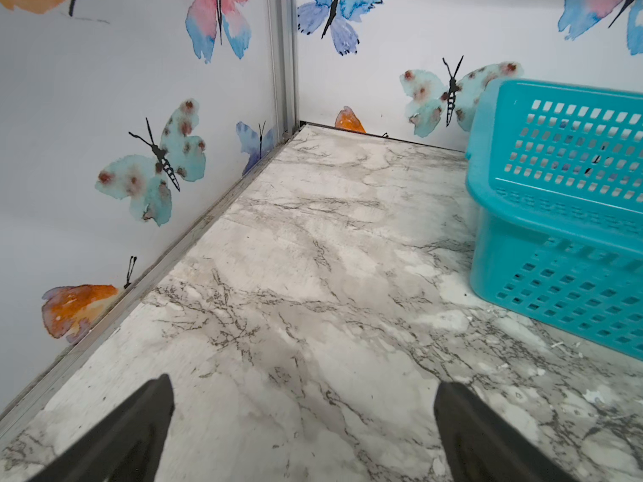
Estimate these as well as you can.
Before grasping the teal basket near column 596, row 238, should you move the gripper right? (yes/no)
Yes
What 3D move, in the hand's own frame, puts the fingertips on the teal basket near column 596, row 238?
Right by 14.8 centimetres / up by 2.1 centimetres / forward by 6.4 centimetres
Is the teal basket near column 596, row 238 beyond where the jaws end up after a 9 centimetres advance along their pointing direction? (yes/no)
No
